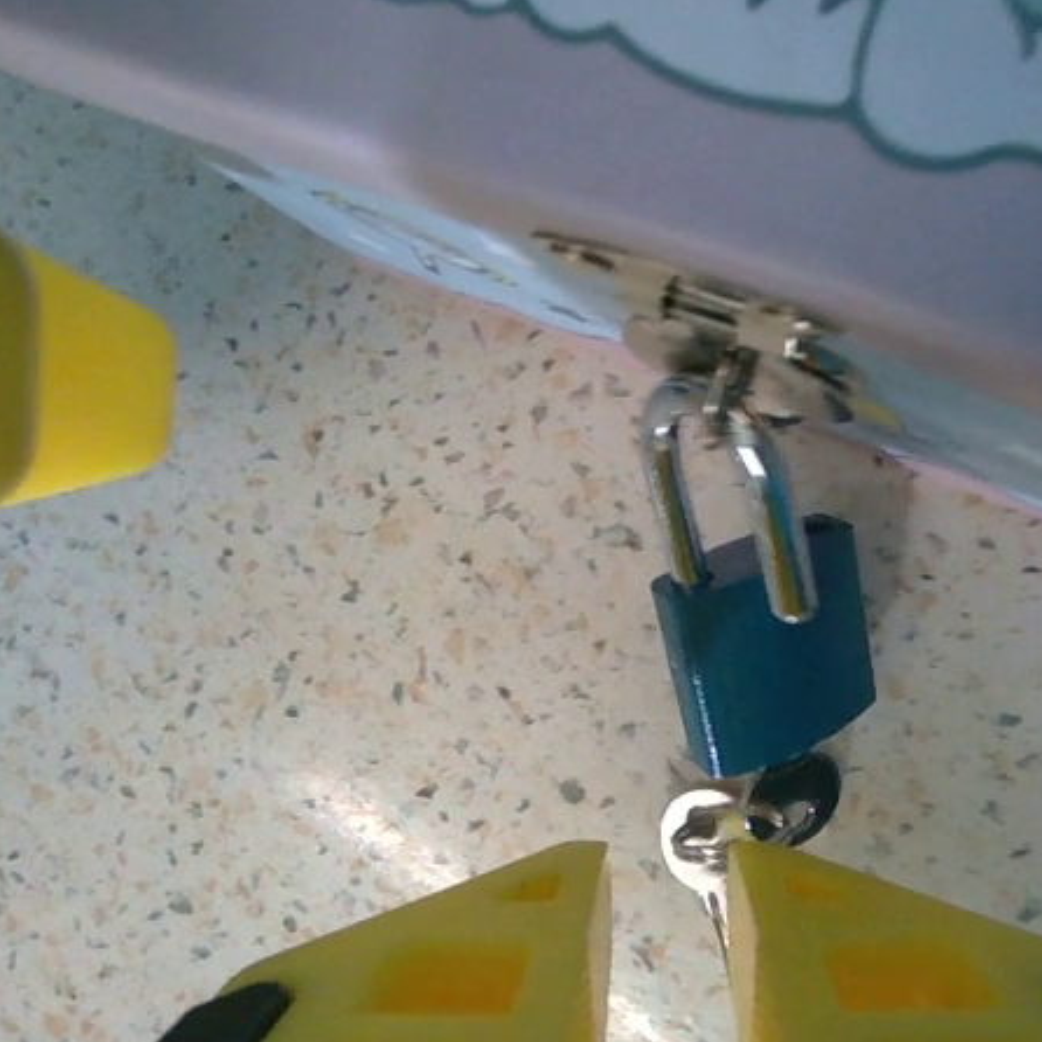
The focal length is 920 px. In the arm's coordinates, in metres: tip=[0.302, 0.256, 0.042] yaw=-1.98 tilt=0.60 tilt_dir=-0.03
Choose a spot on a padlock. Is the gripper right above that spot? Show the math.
Padlock: at (765, 660)
Where the gripper would land: (725, 824)
Gap right in the image ≈ 0.008 m
Gap up in the image ≈ 0.023 m
Image right, in the arm's axes = (cos(yaw), sin(yaw)) = (cos(-1.98), sin(-1.98)) = (-0.398, -0.917)
Image up, in the arm's axes = (-sin(yaw), cos(yaw)) = (0.917, -0.398)
Move = gap right × image right + gap up × image up = 0.008 × (-0.398, -0.917) + 0.023 × (0.917, -0.398) = (0.018, -0.016) m
Target = tip + move = (0.302, 0.256) + (0.018, -0.016) = (0.320, 0.240) m
Distance to move = √(0.018² + (-0.016)²) = 0.024 m
Lined up (within 0.02 m)? 0.024 ≥ 0.02, so no
